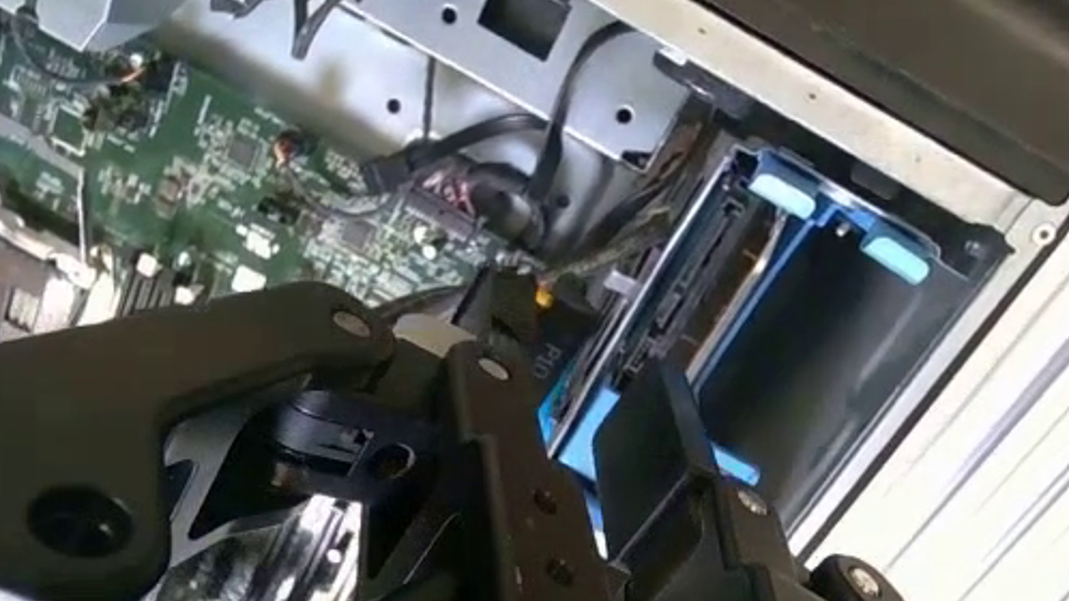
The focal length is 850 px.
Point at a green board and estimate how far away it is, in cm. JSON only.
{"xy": [181, 179], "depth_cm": 36.7}
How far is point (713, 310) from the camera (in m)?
0.225
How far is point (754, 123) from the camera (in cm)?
22.1
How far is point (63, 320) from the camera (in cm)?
39.7
